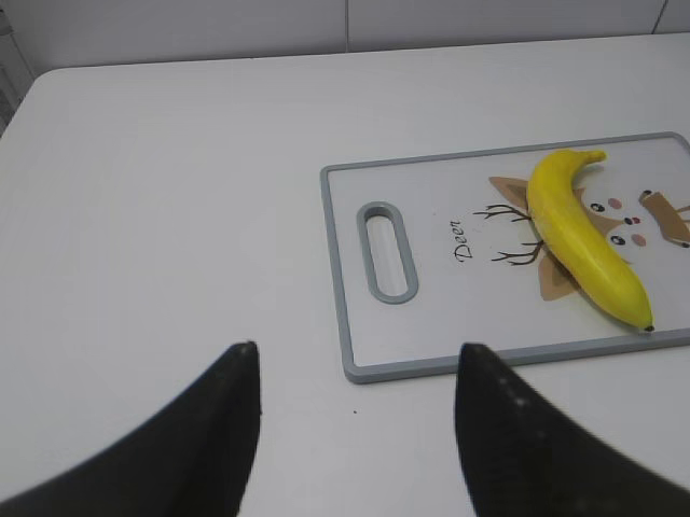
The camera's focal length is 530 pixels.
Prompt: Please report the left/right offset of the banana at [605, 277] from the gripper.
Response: The lateral shift required before the jaws line up with the banana at [605, 277] is 0.181m to the right.

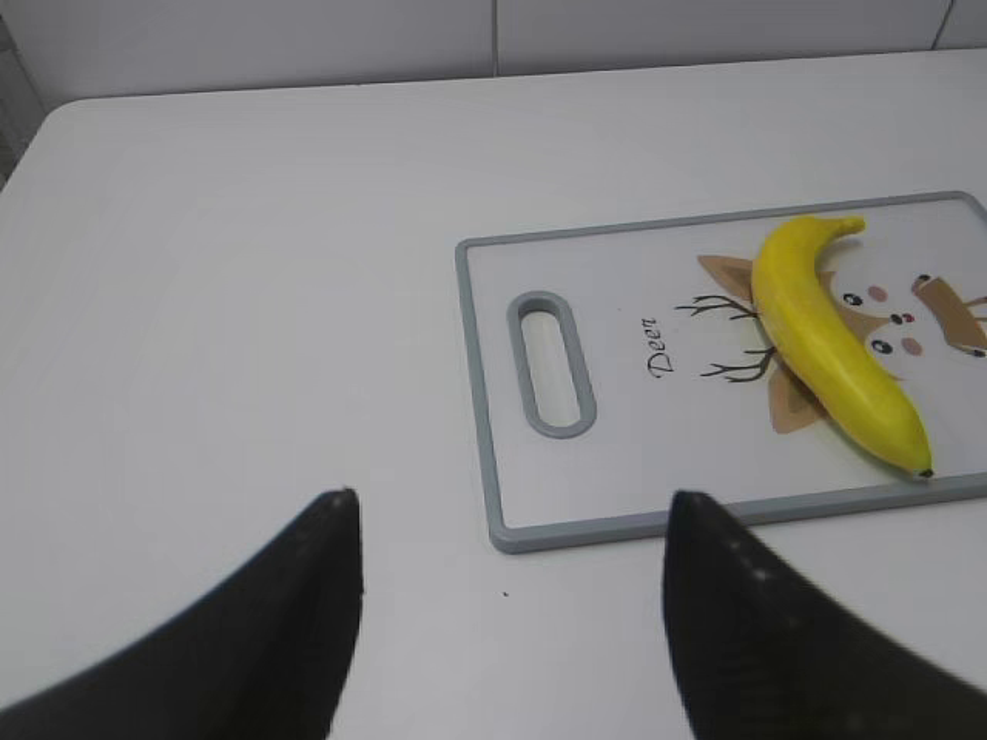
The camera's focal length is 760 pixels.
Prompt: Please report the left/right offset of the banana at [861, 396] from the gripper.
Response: The lateral shift required before the jaws line up with the banana at [861, 396] is 0.179m to the right.

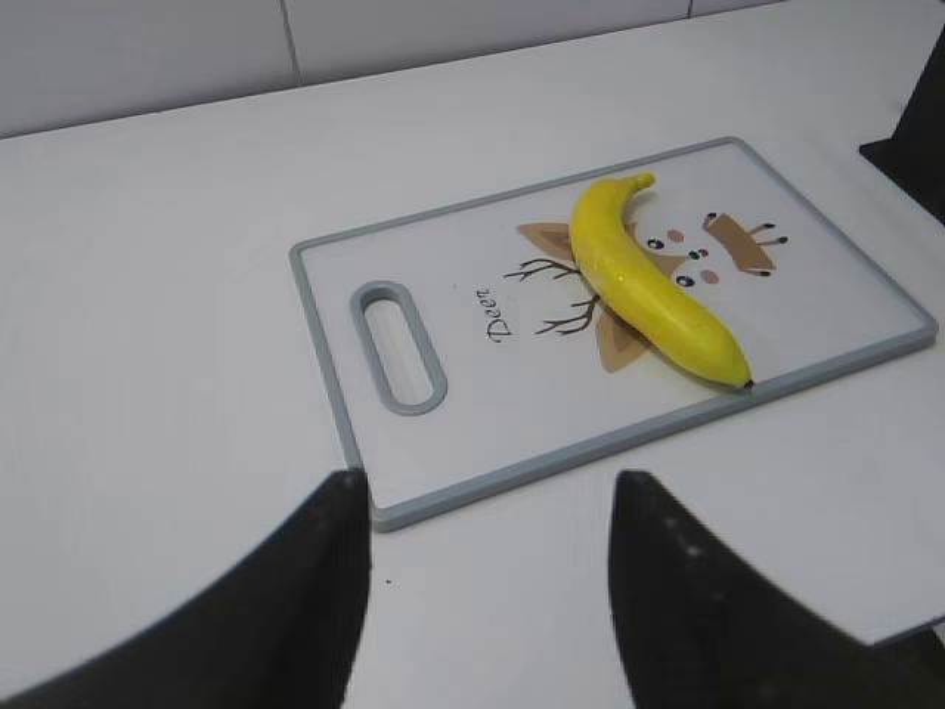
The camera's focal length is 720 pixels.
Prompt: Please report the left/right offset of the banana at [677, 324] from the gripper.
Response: The lateral shift required before the jaws line up with the banana at [677, 324] is 0.110m to the right.

